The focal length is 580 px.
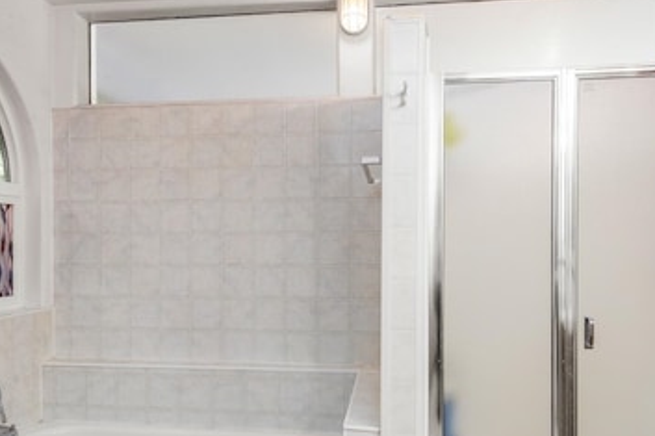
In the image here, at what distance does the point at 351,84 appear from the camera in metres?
2.87

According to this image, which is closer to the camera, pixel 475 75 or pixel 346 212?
pixel 475 75

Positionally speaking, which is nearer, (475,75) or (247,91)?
(475,75)

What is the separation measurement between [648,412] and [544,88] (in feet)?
3.61

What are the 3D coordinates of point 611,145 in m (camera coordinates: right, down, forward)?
(0.92, -0.23, 1.91)

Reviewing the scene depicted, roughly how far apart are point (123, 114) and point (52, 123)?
39 cm

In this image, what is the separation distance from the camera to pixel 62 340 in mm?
3007

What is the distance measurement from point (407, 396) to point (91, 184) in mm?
2010

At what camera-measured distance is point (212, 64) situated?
3.06 m

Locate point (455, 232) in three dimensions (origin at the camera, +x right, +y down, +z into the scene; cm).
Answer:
(42, 5, 194)

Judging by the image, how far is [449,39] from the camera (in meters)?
2.90

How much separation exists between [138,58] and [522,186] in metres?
2.20

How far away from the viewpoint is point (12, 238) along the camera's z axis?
2.88 m

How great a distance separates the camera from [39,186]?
2.95 m

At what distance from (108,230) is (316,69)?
134cm

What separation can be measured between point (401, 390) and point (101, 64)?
2.42 m

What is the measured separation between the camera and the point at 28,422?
280cm

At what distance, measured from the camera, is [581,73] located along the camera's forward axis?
1.91 m

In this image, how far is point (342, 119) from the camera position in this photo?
2.83 meters

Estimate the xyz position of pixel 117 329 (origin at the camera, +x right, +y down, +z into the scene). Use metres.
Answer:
(-1.08, 0.57, 2.97)
